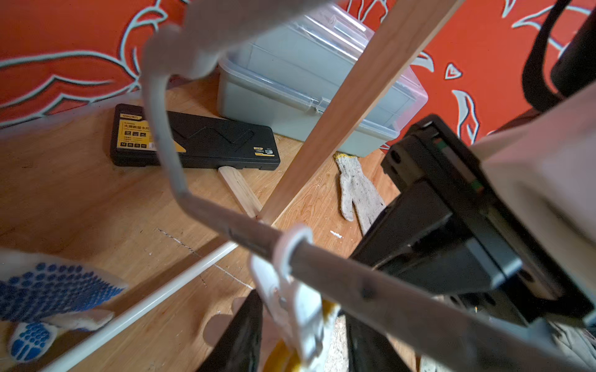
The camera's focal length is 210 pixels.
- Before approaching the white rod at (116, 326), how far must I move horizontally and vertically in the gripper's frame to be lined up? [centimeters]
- Move 18.0 centimeters to the left and 12.3 centimeters down.
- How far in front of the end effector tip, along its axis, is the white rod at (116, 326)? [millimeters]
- The white rod at (116, 326) is 59 millimeters ahead.
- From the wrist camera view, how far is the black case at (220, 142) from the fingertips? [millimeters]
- Distance is 311 millimeters.
